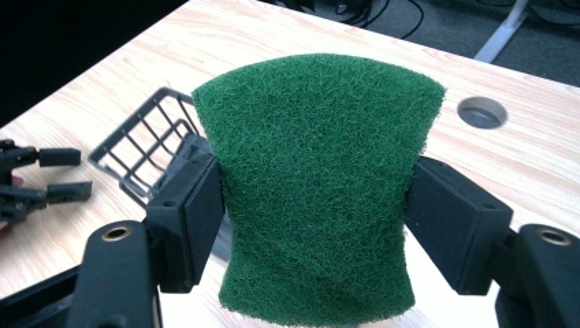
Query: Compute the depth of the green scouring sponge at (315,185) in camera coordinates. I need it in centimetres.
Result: 8.7 cm
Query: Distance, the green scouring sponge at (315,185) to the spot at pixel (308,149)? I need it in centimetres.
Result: 1.1 cm
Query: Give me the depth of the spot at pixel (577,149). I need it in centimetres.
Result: 28.9 cm
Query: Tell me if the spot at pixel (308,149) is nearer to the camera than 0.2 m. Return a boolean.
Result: True
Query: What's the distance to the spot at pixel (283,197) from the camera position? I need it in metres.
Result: 0.089 m
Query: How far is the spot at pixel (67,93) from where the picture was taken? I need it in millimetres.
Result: 468 mm
